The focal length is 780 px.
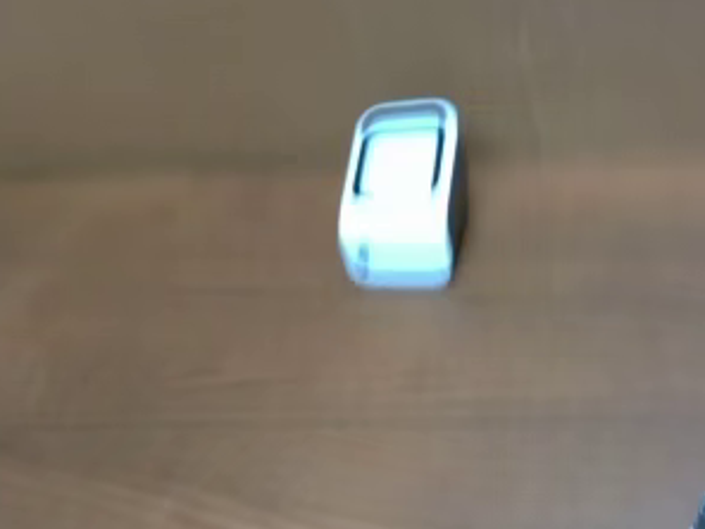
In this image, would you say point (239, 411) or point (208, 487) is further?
point (239, 411)

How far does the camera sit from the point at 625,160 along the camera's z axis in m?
0.663

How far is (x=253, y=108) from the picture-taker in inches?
30.89

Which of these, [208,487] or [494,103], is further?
[494,103]

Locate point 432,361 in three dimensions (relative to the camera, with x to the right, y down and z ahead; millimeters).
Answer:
(57, 70, 568)

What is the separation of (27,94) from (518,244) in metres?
0.608

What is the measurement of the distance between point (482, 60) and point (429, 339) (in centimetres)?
24.6

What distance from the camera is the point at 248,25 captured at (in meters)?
0.714

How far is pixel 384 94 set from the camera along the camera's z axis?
2.352 feet

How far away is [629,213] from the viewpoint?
61.7 centimetres

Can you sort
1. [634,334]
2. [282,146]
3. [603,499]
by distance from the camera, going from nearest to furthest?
[603,499], [634,334], [282,146]

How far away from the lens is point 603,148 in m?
0.678

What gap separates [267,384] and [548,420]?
8.36 inches

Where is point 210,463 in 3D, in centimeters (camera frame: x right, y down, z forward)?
(-10.3, 14.4, 55.8)

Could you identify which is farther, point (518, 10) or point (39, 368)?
point (39, 368)

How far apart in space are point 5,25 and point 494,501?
2.328ft

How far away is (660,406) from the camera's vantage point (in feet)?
1.606

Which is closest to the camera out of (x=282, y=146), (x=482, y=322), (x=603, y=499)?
(x=603, y=499)

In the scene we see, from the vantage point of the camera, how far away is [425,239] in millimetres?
591

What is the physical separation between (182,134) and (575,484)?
0.567 metres

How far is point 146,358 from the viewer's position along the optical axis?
2.162 feet

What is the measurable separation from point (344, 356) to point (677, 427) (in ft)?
0.777

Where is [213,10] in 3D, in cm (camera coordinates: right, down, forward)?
(-13.2, -23.8, 71.4)
